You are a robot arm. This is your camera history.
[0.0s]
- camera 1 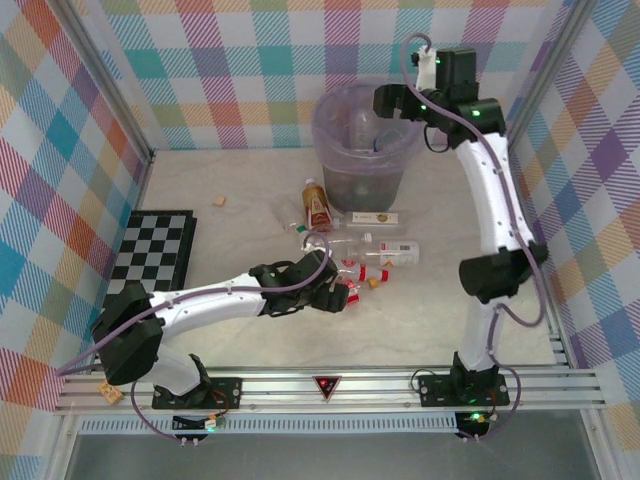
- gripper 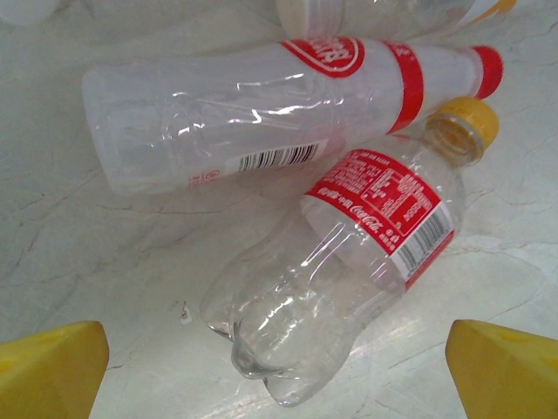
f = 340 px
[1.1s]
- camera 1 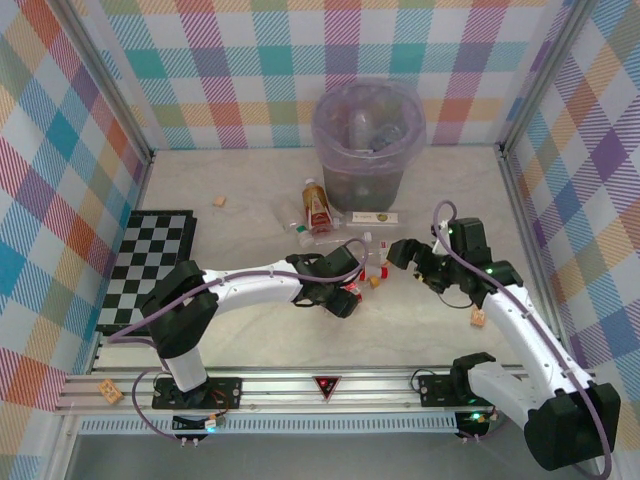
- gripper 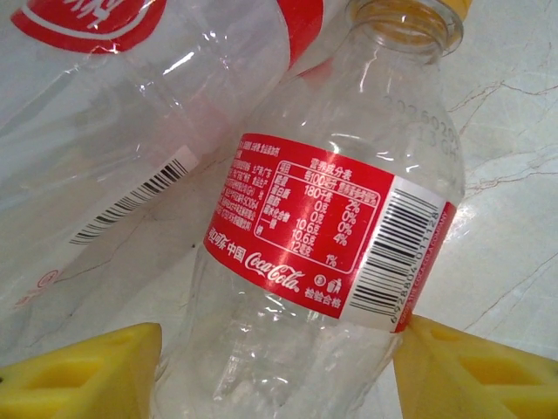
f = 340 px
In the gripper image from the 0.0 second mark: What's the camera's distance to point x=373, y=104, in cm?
14.8 centimeters.
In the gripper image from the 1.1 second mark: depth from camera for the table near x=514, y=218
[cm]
13.4 centimeters.
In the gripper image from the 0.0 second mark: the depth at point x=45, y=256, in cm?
16.1 centimeters.
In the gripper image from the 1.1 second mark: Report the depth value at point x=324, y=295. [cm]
7.0 centimeters.
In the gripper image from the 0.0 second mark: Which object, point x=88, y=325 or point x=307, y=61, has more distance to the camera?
Point x=307, y=61.
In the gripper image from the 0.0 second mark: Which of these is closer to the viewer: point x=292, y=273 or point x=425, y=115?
Point x=292, y=273.
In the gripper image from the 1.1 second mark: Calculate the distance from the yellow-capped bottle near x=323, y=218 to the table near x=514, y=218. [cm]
10.7 centimeters.
